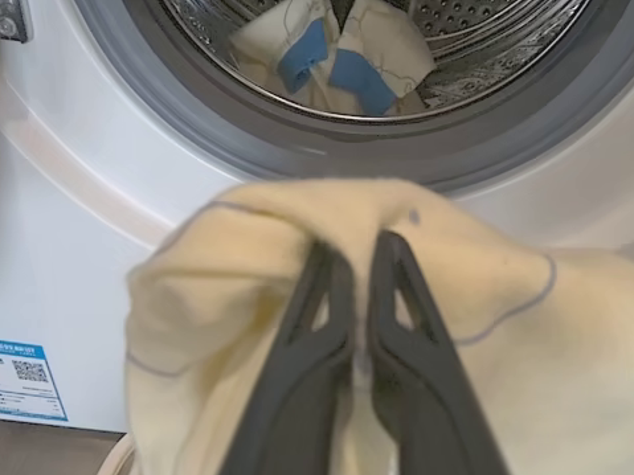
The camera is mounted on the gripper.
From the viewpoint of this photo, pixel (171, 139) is 0.408 meters away.
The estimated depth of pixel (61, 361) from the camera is 0.555 meters.
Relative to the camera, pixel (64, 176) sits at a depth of 0.421 meters.
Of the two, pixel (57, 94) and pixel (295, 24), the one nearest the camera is pixel (57, 94).
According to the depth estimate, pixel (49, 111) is 0.402 meters from the camera.
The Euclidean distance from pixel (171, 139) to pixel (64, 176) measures 0.074 meters.
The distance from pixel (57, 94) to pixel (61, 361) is 0.253 meters.
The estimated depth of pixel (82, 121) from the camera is 0.405 meters.
